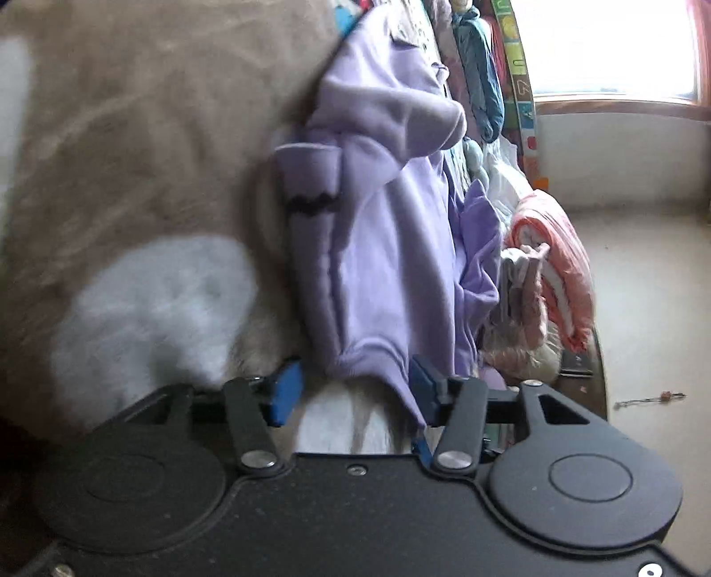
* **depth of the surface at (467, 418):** 7.5 centimetres
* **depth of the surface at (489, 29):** 96.6 centimetres
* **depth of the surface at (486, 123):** 118.9 centimetres
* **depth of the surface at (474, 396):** 8.7 centimetres
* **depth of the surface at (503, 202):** 132.0 centimetres
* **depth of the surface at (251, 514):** 4.4 centimetres
